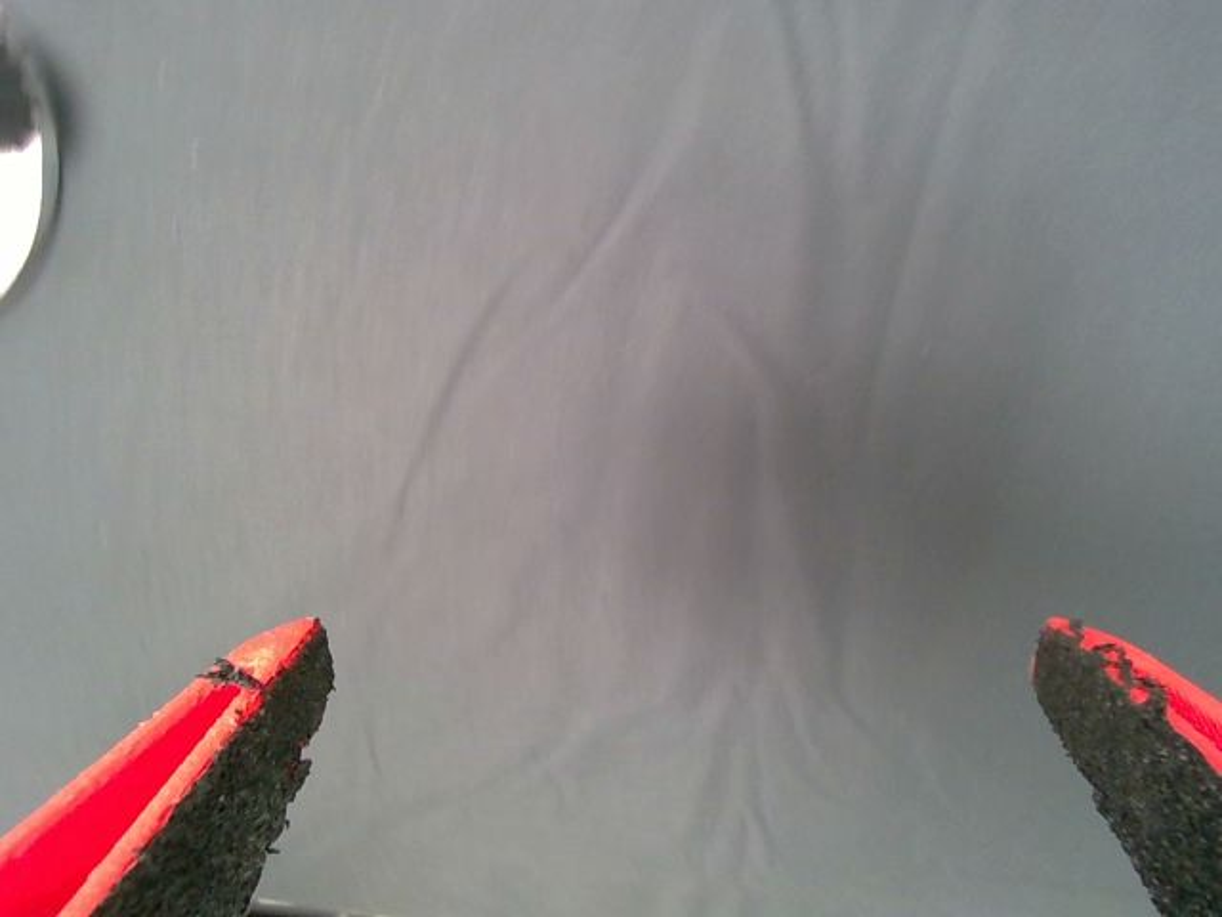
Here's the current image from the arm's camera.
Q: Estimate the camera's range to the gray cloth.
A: Roughly 26.9 cm from the viewpoint.
